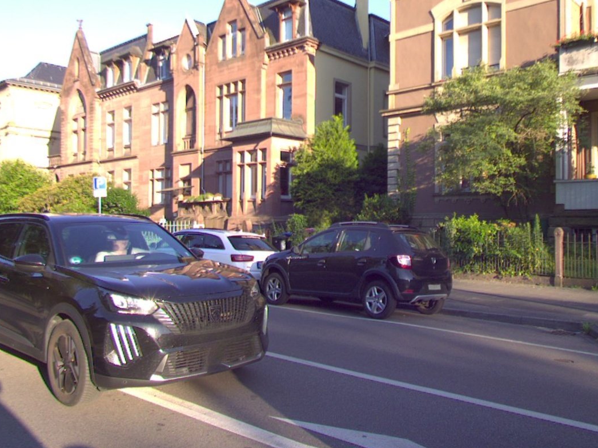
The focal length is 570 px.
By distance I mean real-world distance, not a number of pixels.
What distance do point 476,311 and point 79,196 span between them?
3002 cm

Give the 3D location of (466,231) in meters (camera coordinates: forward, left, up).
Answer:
(14.85, -4.46, -0.19)

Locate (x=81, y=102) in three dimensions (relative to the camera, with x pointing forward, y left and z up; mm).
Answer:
(43271, 16023, 8788)

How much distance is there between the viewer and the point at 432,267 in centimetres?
957

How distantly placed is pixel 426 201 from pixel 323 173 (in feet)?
15.0

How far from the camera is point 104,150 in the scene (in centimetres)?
4099

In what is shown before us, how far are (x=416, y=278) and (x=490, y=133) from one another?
27.3 feet

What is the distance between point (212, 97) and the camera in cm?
3195

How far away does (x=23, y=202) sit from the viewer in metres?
34.7

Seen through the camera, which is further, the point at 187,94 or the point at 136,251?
the point at 187,94

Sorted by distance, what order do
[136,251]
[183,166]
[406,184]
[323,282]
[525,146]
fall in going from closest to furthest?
[136,251]
[323,282]
[525,146]
[406,184]
[183,166]

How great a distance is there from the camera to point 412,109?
21.1 metres

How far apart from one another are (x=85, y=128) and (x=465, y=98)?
107ft

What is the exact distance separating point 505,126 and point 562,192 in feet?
9.60

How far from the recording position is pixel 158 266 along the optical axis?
5.37 m

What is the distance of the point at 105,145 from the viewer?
41034 mm

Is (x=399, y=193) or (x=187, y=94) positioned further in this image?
(x=187, y=94)

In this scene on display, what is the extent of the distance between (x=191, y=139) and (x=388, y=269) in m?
25.9

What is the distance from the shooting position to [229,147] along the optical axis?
30704mm

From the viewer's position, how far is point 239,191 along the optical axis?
90.7ft

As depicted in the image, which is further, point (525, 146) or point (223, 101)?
point (223, 101)

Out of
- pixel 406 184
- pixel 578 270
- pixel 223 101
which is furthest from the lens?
pixel 223 101

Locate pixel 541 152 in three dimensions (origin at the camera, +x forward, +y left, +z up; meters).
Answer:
(16.78, -7.38, 2.11)
